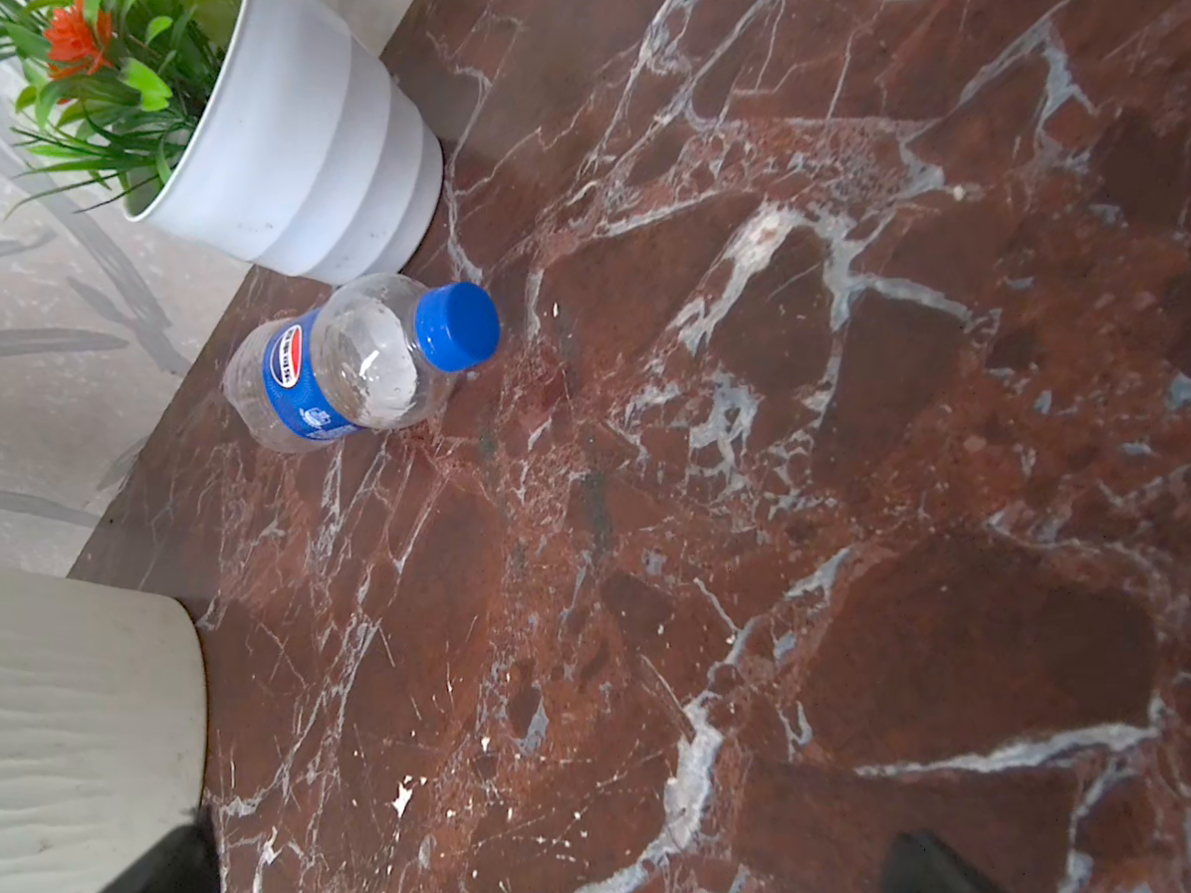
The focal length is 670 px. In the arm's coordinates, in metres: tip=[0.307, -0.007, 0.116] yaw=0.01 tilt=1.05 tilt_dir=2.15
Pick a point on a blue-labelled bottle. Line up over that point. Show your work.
Blue-labelled bottle: pixel (336, 371)
Where the gripper would land: (823, 803)
Gap right in the image ≈ -0.155 m
Gap up in the image ≈ 0.147 m
Image right, in the arm's axes = (cos(yaw), sin(yaw)) = (cos(0.01), sin(0.01)) = (1.000, 0.010)
Image up, in the arm's axes = (-sin(yaw), cos(yaw)) = (-0.010, 1.000)
Move = gap right × image right + gap up × image up = -0.155 × (1.000, 0.010) + 0.147 × (-0.010, 1.000) = (-0.156, 0.145) m
New position = tip + move = (0.307, -0.007) + (-0.156, 0.145) = (0.151, 0.138) m
Length of the move = √((-0.156)² + 0.145²) = 0.213 m
Lined up to begin with (within 0.02 m)? 0.213 ≥ 0.02, so no
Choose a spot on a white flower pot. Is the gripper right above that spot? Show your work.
White flower pot: pixel (309, 172)
Where the gripper would land: (823, 803)
Gap right in the image ≈ -0.157 m
Gap up in the image ≈ 0.231 m
Image right, in the arm's axes = (cos(yaw), sin(yaw)) = (cos(0.01), sin(0.01)) = (1.000, 0.010)
Image up, in the arm's axes = (-sin(yaw), cos(yaw)) = (-0.010, 1.000)
Move = gap right × image right + gap up × image up = -0.157 × (1.000, 0.010) + 0.231 × (-0.010, 1.000) = (-0.159, 0.229) m
New position = tip + move = (0.307, -0.007) + (-0.159, 0.229) = (0.148, 0.222) m
Length of the move = √((-0.159)² + 0.229²) = 0.279 m
Lined up (within 0.02 m)? 0.279 ≥ 0.02, so no
